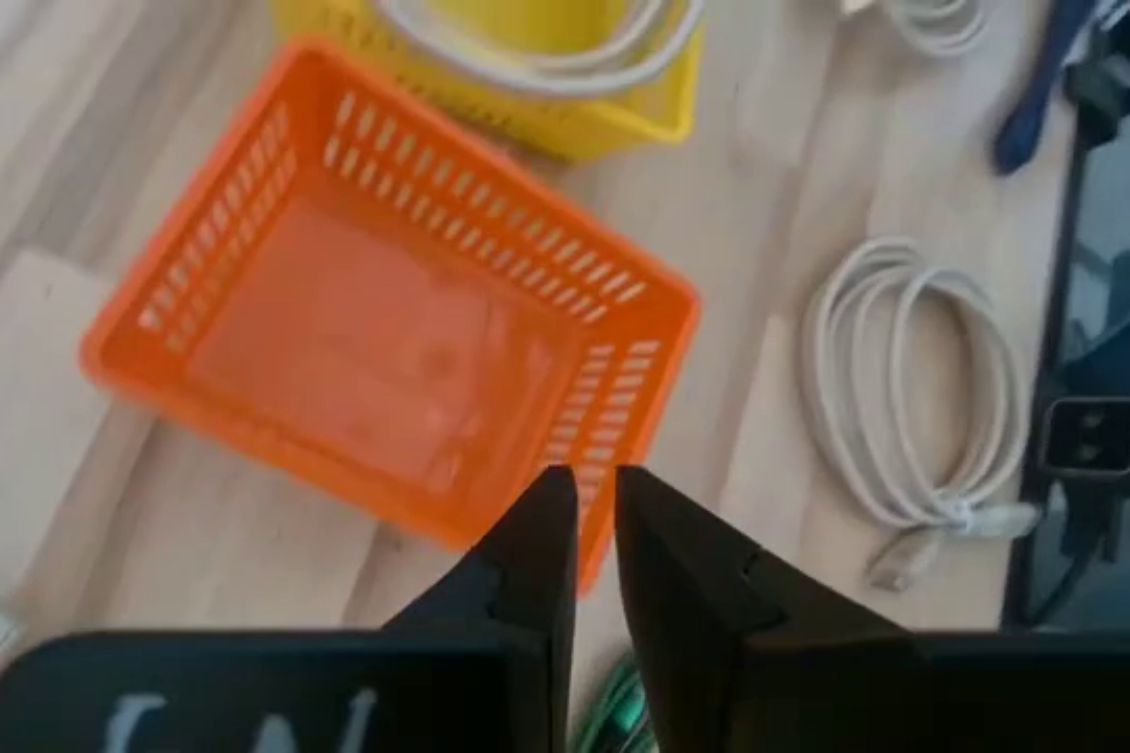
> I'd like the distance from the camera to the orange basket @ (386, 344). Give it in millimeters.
244 mm
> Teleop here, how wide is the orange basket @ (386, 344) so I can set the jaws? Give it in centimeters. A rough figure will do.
15 cm
